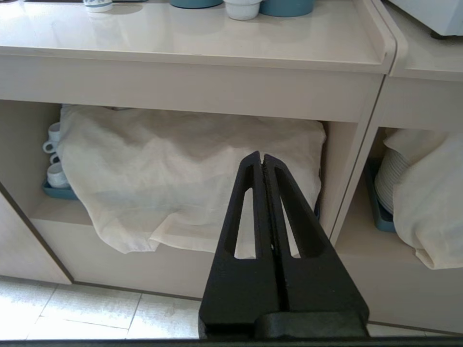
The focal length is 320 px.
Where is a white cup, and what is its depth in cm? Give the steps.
Pixel: (57, 180)
Opposite edges: (51, 164), (60, 188)
Size in the image = √((60 − 51)² + (188 − 164)²) = 26 px
Actual size ≈ 7.2 cm
Depth = focal length × actual size / size in the image = 320 × 7.2 / 26 = 88.6 cm
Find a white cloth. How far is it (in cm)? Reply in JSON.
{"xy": [149, 159], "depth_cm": 79.5}
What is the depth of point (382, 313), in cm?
97.4
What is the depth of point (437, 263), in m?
0.743
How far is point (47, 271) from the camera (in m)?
1.063
